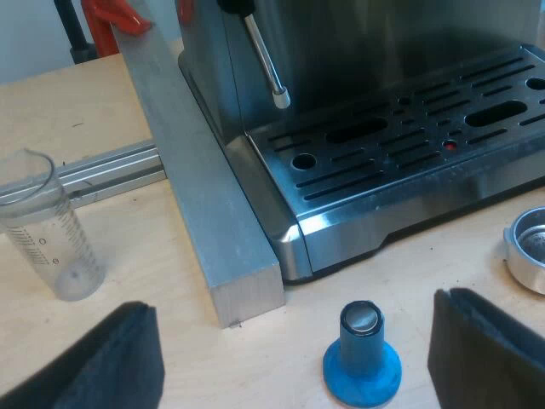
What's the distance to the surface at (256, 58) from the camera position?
39.9 cm
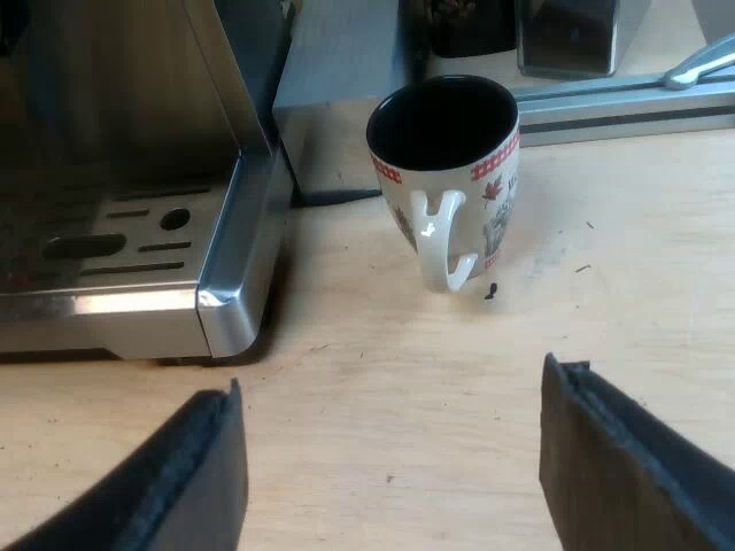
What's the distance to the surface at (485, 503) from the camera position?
34.1 cm
